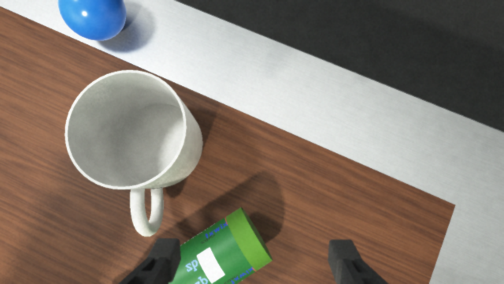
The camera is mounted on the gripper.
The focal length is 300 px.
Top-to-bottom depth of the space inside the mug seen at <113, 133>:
75 millimeters
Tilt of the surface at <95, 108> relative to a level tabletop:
89 deg
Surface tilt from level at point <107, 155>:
88 deg
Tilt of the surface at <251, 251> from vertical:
75 deg
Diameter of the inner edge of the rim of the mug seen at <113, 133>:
83 millimeters
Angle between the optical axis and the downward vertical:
9 deg
